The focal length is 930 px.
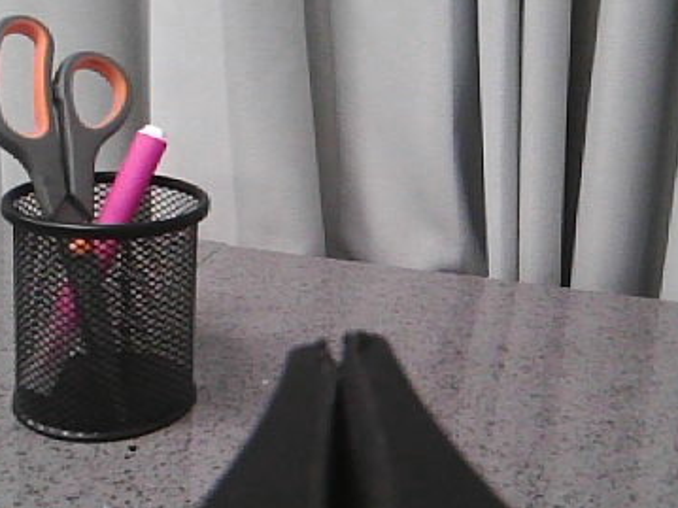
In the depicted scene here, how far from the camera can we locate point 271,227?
2.111 ft

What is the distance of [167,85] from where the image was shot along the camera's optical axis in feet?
2.08

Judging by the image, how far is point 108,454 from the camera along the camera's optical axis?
1.327 feet

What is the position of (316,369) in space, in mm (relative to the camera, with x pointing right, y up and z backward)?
(-2, -12, -103)

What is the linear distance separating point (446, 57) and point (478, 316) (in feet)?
0.56

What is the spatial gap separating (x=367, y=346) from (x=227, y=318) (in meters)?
0.45

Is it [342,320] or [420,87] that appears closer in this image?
[342,320]

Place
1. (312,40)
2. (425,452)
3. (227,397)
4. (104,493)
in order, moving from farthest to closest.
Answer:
1. (312,40)
2. (227,397)
3. (104,493)
4. (425,452)

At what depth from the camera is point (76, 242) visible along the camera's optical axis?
39.1 cm

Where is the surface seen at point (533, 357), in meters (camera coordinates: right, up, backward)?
(0.108, -0.057, -0.527)

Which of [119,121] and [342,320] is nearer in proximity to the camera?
[119,121]

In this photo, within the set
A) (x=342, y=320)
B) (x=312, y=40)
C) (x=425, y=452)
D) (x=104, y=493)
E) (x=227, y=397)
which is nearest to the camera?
(x=425, y=452)

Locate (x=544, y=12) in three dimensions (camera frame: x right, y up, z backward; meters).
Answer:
(0.128, 0.149, -0.566)

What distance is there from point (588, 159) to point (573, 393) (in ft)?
0.58

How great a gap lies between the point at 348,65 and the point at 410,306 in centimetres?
17.1

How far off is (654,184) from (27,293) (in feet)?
1.32

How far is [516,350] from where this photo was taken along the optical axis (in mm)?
534

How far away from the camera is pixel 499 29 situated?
0.57 m

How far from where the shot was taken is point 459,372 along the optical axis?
50.4cm

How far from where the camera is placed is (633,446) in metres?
0.45

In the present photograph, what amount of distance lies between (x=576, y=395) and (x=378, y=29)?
0.27m

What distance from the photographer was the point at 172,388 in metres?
0.43

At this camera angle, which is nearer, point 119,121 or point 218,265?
point 119,121
